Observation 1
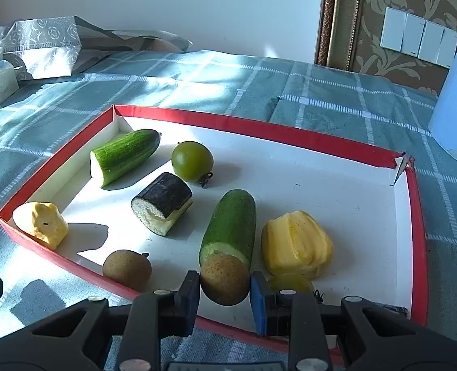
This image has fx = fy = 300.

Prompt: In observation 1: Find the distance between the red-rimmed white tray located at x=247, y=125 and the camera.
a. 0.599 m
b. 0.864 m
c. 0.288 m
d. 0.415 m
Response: c

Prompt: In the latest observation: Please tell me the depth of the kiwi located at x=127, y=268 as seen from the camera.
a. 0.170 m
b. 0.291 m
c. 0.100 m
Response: a

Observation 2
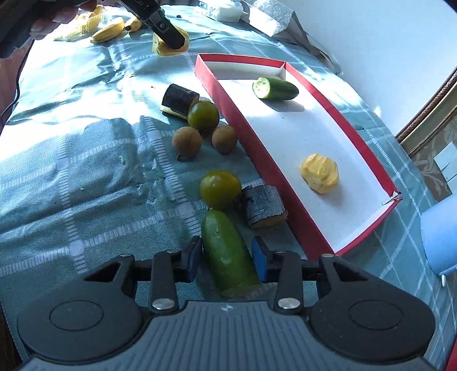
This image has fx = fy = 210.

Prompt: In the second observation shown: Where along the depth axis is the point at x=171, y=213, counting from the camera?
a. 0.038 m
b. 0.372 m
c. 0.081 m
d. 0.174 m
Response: d

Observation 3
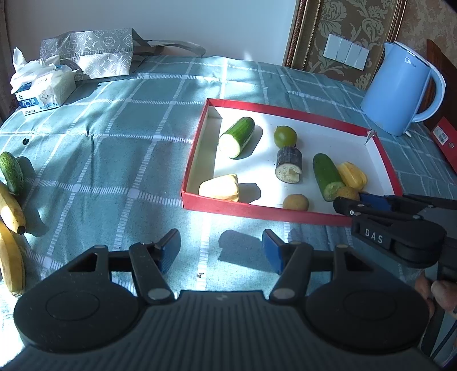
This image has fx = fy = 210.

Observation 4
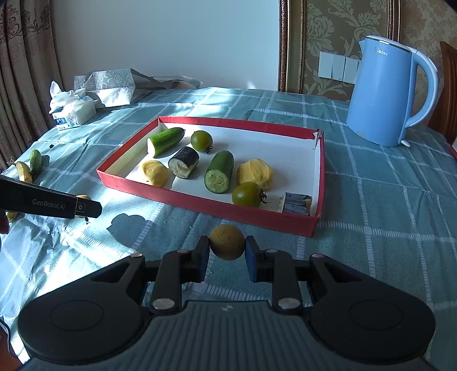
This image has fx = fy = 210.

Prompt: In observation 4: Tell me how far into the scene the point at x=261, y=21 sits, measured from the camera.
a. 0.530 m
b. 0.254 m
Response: a

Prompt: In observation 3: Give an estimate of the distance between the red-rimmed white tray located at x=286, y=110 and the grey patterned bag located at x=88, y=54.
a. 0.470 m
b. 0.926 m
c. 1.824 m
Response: a

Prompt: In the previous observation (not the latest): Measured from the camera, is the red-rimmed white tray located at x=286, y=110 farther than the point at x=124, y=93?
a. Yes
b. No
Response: b

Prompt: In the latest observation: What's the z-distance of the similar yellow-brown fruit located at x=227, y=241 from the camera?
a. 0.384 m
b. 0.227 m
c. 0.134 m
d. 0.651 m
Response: c

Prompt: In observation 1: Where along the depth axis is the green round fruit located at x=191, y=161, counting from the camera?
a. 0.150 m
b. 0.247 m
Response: b

